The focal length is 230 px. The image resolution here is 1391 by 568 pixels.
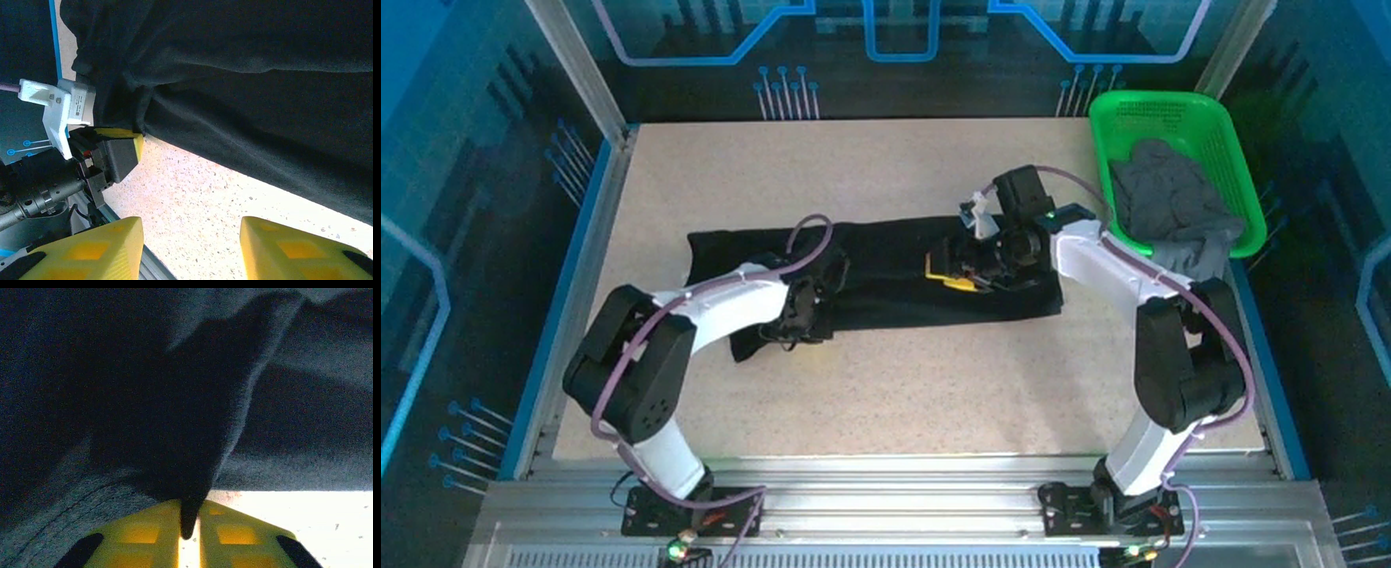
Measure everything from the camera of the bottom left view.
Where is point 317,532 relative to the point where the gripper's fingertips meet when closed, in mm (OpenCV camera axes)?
(60, 15, 12)

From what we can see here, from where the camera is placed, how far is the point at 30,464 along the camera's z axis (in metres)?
0.087

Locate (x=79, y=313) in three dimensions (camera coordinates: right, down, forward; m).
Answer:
(-0.035, -0.038, 0.074)

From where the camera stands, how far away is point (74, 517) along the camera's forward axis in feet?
0.310

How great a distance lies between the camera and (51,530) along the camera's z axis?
9.8 cm

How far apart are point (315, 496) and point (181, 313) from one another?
9.4 centimetres

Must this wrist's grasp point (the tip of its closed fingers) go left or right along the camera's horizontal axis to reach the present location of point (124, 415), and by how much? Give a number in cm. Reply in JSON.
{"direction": "left", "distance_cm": 2.4}

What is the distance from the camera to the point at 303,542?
0.106 meters

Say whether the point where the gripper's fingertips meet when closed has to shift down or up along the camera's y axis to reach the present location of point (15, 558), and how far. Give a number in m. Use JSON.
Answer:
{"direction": "down", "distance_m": 0.029}

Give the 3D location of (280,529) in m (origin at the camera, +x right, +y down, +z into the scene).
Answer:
(0.027, 0.030, 0.066)

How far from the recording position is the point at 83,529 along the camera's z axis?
99 mm

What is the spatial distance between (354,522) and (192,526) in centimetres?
7.6

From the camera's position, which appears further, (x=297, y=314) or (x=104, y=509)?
(x=104, y=509)

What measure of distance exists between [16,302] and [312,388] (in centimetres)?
10.7

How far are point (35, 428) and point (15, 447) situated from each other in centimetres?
1.1

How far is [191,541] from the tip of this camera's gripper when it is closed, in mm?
26

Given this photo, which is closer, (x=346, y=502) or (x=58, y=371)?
(x=58, y=371)

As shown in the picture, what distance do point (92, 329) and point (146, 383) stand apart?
2.5 cm

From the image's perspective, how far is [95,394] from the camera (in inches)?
3.26

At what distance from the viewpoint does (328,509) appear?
10.2cm

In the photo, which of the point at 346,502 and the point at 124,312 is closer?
the point at 124,312

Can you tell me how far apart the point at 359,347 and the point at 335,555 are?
0.095 m

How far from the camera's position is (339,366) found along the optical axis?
0.077 metres

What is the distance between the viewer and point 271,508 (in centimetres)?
10.3

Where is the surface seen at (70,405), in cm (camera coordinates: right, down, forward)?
(-4.3, -0.8, 8.3)
